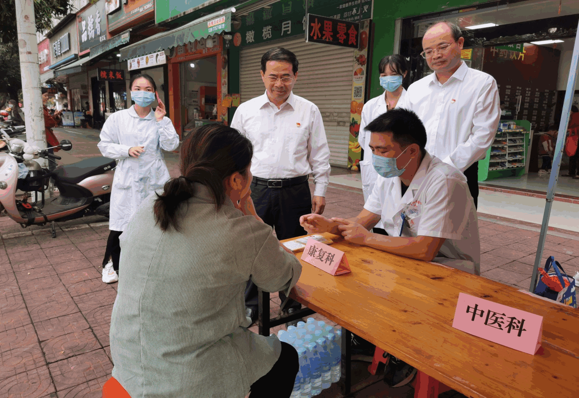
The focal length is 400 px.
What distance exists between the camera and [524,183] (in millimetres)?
7512

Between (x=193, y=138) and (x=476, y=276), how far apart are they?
4.11ft

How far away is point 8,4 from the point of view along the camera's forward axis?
7.84 metres

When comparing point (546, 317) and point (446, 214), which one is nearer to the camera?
point (546, 317)

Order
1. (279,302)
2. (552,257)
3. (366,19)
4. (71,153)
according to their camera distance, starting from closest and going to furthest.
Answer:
(552,257) → (279,302) → (366,19) → (71,153)

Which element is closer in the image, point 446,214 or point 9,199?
point 446,214

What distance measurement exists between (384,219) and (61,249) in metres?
3.55

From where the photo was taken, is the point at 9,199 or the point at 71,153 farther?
the point at 71,153

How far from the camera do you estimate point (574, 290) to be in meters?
2.11

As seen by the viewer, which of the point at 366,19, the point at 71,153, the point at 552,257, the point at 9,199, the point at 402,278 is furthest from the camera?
the point at 71,153

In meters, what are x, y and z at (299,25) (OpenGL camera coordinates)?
(0.23, 3.97, -9.13)

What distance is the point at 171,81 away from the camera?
14.4m

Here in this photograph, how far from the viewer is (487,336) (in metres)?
1.20

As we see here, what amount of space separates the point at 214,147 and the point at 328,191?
5.57m

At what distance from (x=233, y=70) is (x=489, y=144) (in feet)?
34.2

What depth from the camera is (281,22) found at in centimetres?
974

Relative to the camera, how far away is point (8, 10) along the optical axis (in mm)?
7883

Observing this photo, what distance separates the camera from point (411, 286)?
1547mm

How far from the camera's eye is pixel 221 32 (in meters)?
7.00

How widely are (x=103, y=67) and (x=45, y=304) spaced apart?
2003cm

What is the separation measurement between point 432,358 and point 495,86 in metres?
2.15

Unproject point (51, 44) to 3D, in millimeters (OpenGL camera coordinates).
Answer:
(-14697, 9531, -24672)

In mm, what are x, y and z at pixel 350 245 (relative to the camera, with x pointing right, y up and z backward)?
(308, -235, -2016)
